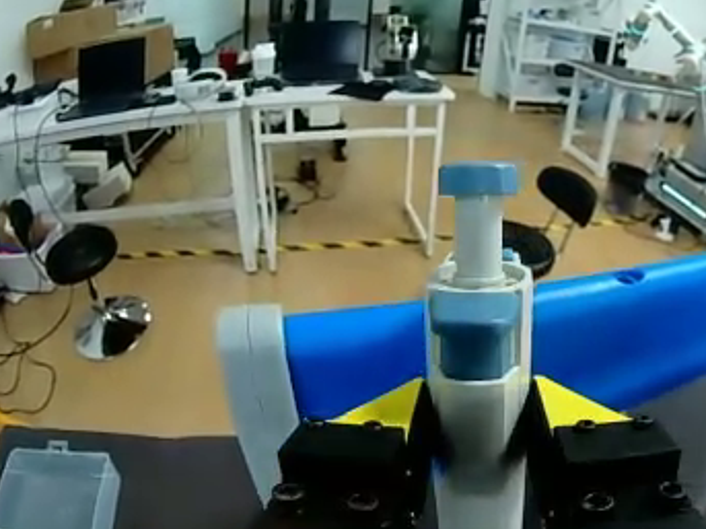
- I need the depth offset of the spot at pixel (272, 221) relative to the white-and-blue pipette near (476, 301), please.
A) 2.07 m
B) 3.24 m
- A
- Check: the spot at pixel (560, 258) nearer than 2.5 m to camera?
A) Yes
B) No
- A
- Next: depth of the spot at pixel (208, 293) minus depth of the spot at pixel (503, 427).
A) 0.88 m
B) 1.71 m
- B
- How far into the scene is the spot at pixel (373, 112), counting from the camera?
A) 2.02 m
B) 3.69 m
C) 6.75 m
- B
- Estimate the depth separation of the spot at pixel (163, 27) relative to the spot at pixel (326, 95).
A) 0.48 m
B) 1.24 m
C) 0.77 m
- B
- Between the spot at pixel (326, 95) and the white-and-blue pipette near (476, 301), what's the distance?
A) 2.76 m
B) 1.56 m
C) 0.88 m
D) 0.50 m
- B
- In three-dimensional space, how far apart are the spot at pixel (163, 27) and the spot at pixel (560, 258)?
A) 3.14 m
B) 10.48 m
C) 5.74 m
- A
